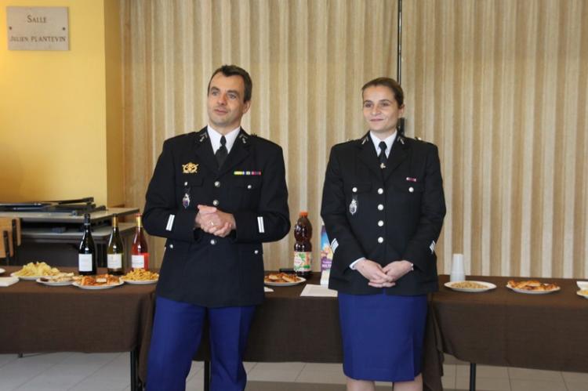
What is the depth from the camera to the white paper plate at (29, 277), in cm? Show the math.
Opposite edges: (11, 273), (43, 277)
Real span across the view ≈ 15.3 cm
Span in the image = √((43 - 11)² + (277 - 273)²) = 32 px
Focal length ≈ 720 px
Depth = focal length · real span / span in the image = 720 · 15.3 / 32 = 344.2 cm
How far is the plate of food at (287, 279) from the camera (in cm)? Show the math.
Opposite edges: (264, 279), (305, 279)
Real span across the view ≈ 19.7 cm
Span in the image = 305 - 264 = 41 px
Depth = focal length · real span / span in the image = 720 · 19.7 / 41 = 346.0 cm
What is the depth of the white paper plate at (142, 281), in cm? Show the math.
Opposite edges: (124, 282), (157, 282)
Real span across the view ≈ 15.5 cm
Span in the image = 157 - 124 = 33 px
Depth = focal length · real span / span in the image = 720 · 15.5 / 33 = 338.2 cm
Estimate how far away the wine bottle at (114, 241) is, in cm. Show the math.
Opposite edges: (115, 215), (115, 274)
Real span across the view ≈ 30.6 cm
Span in the image = 274 - 215 = 59 px
Depth = focal length · real span / span in the image = 720 · 30.6 / 59 = 373.4 cm
